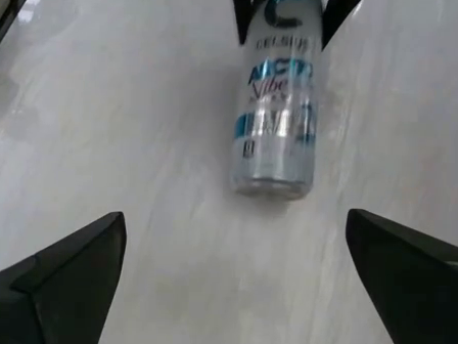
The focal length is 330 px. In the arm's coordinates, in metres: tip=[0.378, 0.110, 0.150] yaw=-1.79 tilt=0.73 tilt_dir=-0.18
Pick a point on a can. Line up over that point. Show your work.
Can: at (272, 171)
Spot straight below the gripper: (223, 271)
Offset right in the image ≈ 0.030 m
Offset up in the image ≈ 0.053 m
Image right, in the arm's axes = (cos(yaw), sin(yaw)) = (cos(-1.79), sin(-1.79)) = (-0.217, -0.976)
Image up, in the arm's axes = (-sin(yaw), cos(yaw)) = (0.976, -0.217)
Move = offset right × image right + offset up × image up = 0.030 × (-0.217, -0.976) + 0.053 × (0.976, -0.217) = (0.045, -0.041) m
Goal = tip + move = (0.378, 0.110) + (0.045, -0.041) = (0.423, 0.069) m
Distance to move = √(0.045² + (-0.041)²) = 0.061 m
Lined up already (within 0.02 m)? 0.061 ≥ 0.02, so no
